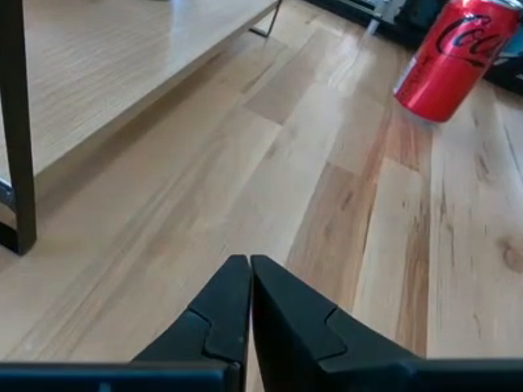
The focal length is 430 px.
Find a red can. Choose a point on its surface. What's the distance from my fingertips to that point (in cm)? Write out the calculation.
Where the fingertips would meet: pixel (252, 276), depth ≈ 11.0 cm
Red can: pixel (473, 29), depth ≈ 36.1 cm
Ahead = object depth - fingertip depth = 36.1 - 11.0 = 25.1 cm
Right of the fingertips ≈ 21.4 cm
Down from the fingertips ≈ -16.7 cm
Straight-line distance = √(ahead² + right² + down²) = √(25.1² + 21.4² + (-16.7)²) = 37.0 cm
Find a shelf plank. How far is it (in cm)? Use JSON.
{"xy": [118, 45], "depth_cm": 28.2}
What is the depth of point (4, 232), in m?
0.203
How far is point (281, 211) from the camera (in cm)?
27.5
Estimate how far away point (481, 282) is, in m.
0.280
